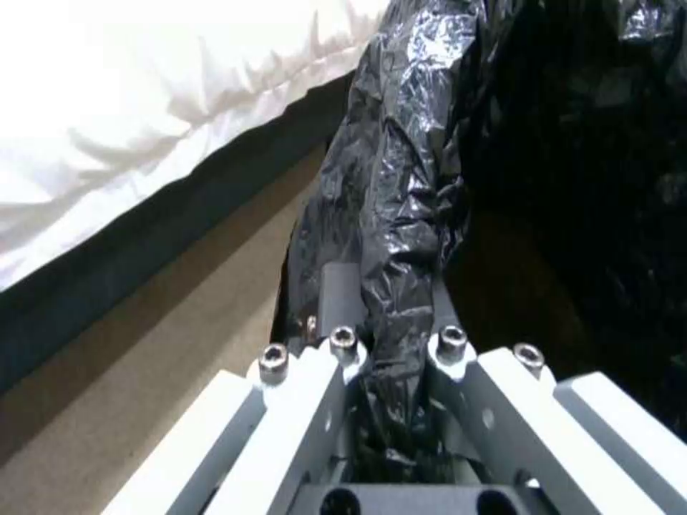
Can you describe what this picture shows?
A white and grey gripper grasps part of a wrinkled black plastic bag, beside white fabric over a dark edge and a tan floor.
Which has more distance from the camera: the spot at (116, 381) or the black bag near (401, 215)?
the spot at (116, 381)
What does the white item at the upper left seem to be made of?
It seems to be made of soft, wrinkled fabric.
Given the spot at (138, 175) and the spot at (557, 443), return the one farther from the camera.
the spot at (138, 175)
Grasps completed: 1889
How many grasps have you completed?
I have completed 1889 grasps.
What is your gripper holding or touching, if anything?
Shiny black plastic.
Determine whether the spot at (524, 34) is positioned at a distance of less than 0.3 m from the camera. Answer yes or no.
yes
